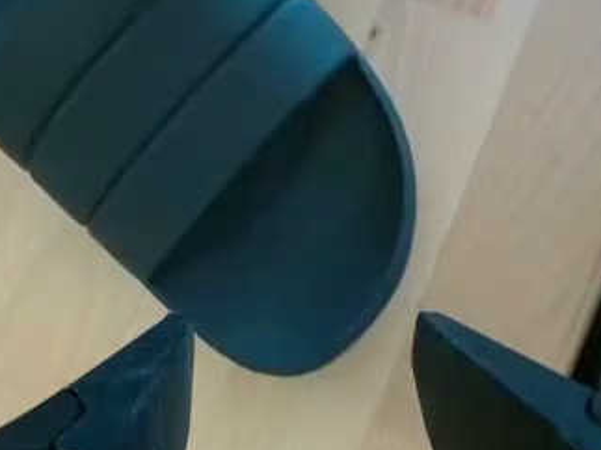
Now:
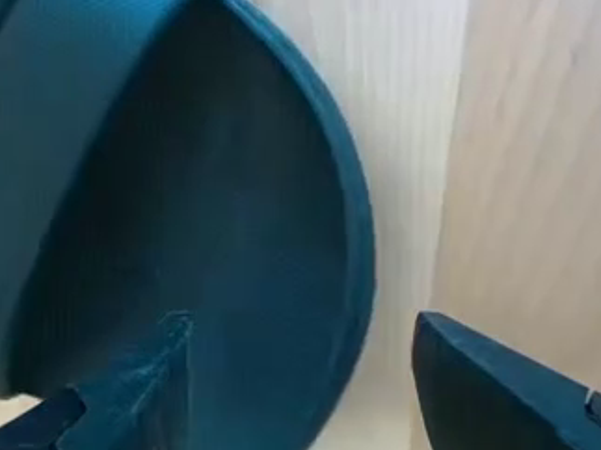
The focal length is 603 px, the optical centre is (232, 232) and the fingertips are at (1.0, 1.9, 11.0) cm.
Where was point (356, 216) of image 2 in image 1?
[406, 227]
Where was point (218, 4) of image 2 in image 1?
[357, 69]
